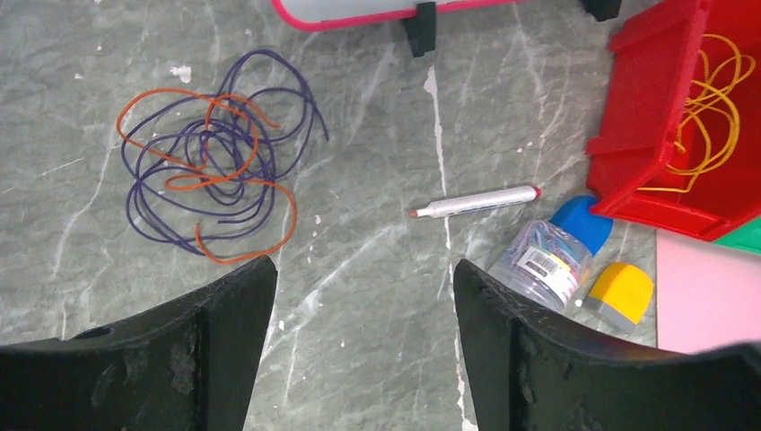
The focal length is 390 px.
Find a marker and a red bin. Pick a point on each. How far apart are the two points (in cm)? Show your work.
Marker: pixel (524, 193), depth ~ 31.0 cm
Red bin: pixel (656, 45), depth ~ 28.5 cm
Difference across the image ~ 14.1 cm
Depth difference = 31.0 - 28.5 = 2.5 cm
Total distance = sqrt(difference across the image**2 + depth difference**2) = sqrt(14.1**2 + 2.5**2) = 14.3 cm
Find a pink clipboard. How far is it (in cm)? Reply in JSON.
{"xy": [709, 274], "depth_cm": 36.8}
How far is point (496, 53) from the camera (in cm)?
31.0
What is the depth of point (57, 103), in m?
0.25
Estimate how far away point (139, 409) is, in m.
0.07
